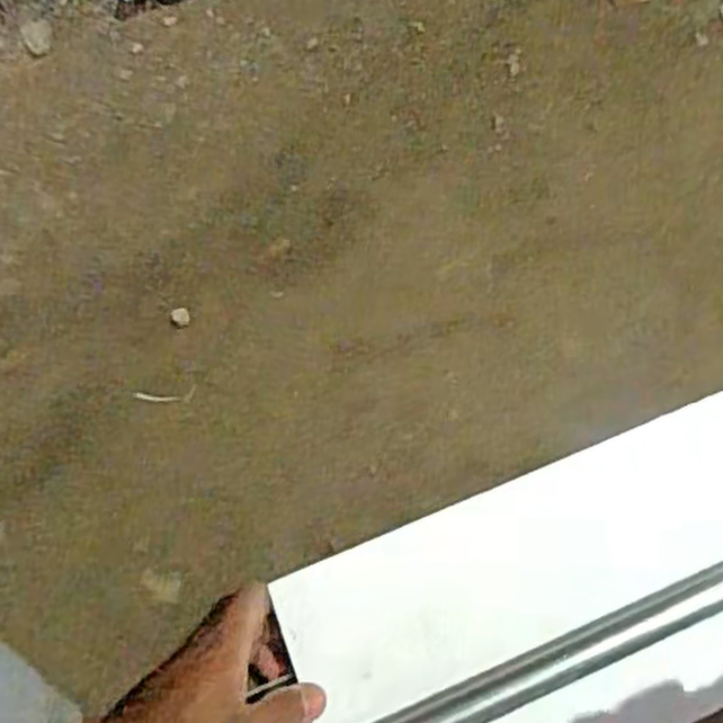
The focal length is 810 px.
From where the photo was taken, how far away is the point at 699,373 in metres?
0.630

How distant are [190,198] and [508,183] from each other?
0.902 ft

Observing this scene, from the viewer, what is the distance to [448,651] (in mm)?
538

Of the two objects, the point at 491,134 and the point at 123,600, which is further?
the point at 491,134

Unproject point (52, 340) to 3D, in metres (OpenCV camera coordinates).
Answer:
(-0.241, -0.020, 0.646)

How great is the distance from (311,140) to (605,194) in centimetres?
26.2

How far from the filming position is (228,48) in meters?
0.723

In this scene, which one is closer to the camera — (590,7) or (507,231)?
(507,231)

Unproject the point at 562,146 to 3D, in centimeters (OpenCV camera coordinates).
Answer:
(18.2, -19.4, 70.5)

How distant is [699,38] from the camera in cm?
73.7

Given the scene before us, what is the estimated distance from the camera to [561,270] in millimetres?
669

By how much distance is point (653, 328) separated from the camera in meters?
0.647

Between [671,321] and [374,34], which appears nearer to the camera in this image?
[671,321]

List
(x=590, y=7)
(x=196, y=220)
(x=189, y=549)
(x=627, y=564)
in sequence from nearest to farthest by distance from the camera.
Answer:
1. (x=627, y=564)
2. (x=189, y=549)
3. (x=196, y=220)
4. (x=590, y=7)

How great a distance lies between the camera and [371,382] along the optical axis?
0.641 m

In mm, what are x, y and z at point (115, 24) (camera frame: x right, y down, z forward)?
(-225, -310, 713)

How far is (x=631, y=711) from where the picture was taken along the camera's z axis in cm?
53.9

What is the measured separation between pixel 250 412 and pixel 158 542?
0.111m

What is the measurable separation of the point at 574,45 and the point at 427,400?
1.244 feet

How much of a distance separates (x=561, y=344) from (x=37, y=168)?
466 millimetres

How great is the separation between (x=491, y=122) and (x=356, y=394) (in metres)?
0.281

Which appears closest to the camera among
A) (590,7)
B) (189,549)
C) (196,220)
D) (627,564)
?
(627,564)

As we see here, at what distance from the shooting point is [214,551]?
0.605m
